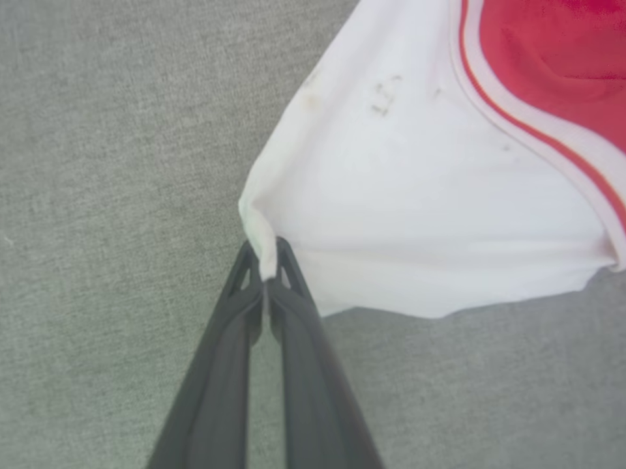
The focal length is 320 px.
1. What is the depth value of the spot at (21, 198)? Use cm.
around 11.2 cm
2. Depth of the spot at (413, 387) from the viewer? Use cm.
around 12.8 cm
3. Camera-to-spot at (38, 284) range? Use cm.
around 11.2 cm
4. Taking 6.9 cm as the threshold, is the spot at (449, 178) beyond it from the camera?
yes
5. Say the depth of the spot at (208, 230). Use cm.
around 11.8 cm
